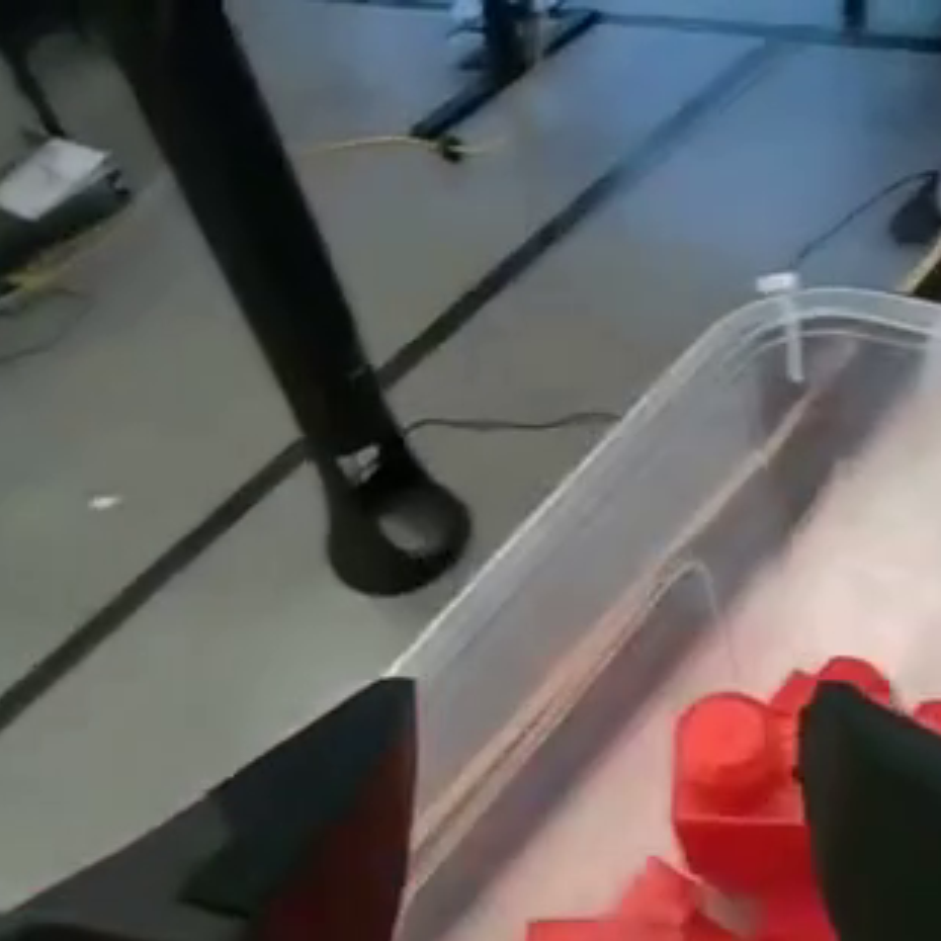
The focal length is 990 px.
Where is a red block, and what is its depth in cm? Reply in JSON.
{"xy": [736, 790], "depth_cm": 23.1}
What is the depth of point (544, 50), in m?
2.36
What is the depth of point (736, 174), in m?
1.80
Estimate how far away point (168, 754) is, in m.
1.28
